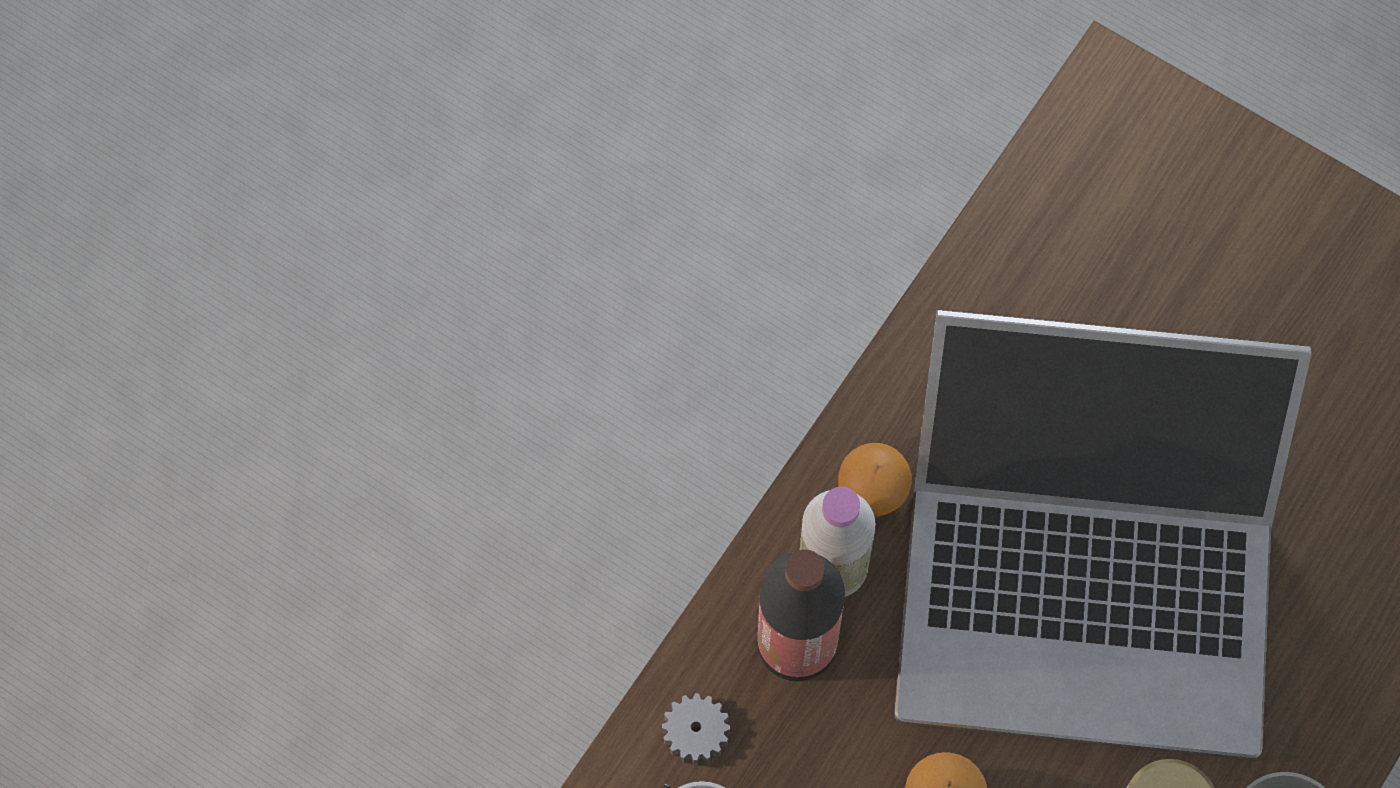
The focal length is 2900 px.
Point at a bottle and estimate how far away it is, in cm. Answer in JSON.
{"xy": [840, 533], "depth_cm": 233.5}
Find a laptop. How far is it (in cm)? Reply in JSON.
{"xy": [1095, 534], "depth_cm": 246.7}
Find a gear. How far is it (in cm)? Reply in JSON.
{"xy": [692, 739], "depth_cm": 240.1}
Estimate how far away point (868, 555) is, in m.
2.40
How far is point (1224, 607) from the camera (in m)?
2.44
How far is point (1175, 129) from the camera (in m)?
2.61
